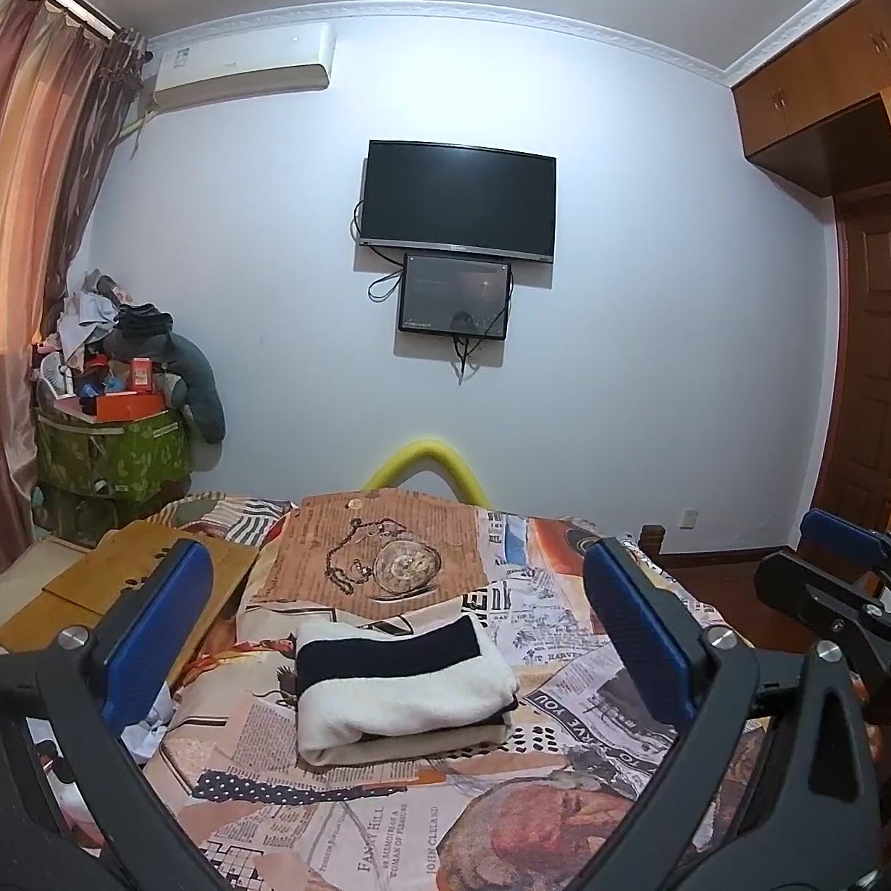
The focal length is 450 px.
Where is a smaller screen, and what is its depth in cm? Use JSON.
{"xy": [455, 298], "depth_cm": 157.3}
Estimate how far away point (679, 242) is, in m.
1.541
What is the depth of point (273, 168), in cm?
159.9
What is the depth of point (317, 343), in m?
1.710
